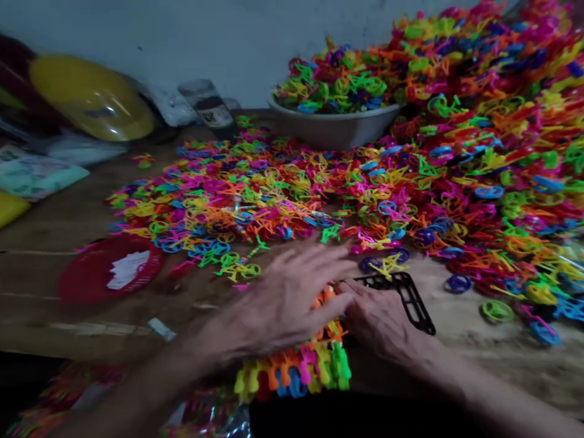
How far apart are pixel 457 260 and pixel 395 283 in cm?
11.1

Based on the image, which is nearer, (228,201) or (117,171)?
(228,201)

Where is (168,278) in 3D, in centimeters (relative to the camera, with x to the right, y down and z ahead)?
(-20.7, 13.7, 38.2)

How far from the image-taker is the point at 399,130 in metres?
0.374

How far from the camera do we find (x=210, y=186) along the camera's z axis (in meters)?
0.441

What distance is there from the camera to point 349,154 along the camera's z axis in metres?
0.452

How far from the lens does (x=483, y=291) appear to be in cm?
22.6

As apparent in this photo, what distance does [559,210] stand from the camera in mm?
200

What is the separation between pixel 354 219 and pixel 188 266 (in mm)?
314

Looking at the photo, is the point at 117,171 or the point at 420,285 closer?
the point at 420,285

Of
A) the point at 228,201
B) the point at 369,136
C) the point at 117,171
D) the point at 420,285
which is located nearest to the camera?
the point at 420,285

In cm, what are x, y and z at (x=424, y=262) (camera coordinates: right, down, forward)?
(21.8, 9.5, 27.9)

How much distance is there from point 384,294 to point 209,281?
28.1cm

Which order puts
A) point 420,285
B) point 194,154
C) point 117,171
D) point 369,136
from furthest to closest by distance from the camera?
point 117,171 > point 194,154 > point 369,136 > point 420,285

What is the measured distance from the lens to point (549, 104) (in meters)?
0.192

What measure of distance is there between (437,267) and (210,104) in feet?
2.361

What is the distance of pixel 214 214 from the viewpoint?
14.65 inches

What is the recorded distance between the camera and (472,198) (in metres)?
0.239

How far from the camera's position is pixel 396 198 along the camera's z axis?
0.293m

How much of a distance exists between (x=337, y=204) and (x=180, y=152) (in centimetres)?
50.5

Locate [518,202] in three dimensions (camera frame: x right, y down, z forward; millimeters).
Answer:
(326, -32, 217)

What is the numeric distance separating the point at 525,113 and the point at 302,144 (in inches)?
16.89

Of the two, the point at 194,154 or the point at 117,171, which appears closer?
the point at 194,154
